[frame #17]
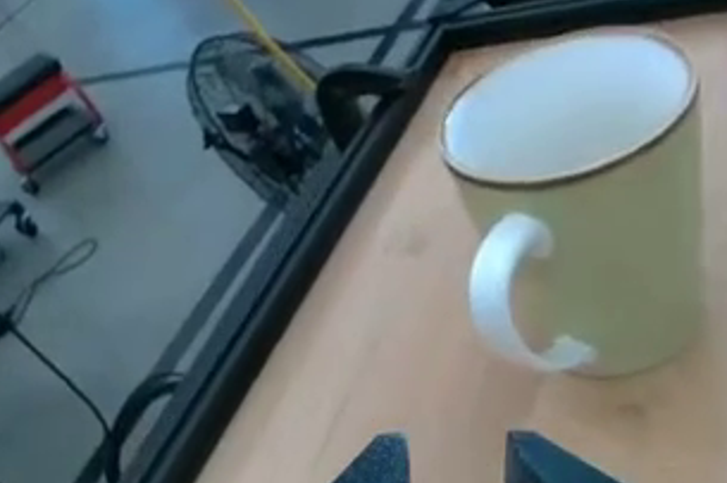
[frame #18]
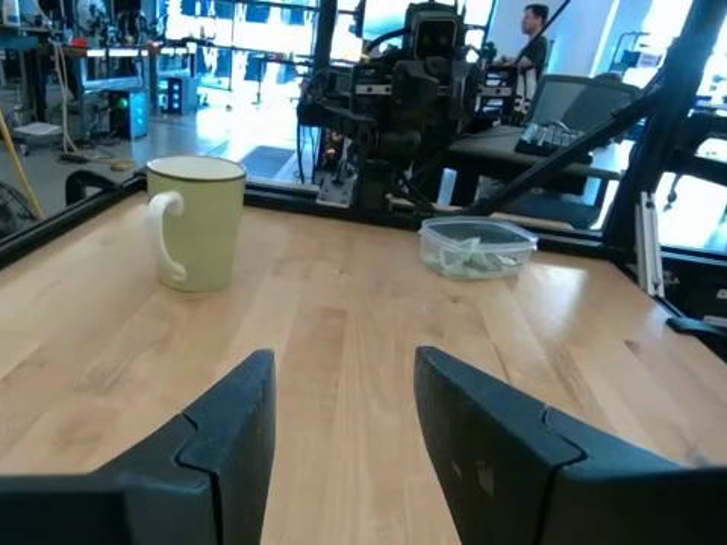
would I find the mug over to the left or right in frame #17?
right
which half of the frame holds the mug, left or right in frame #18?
left
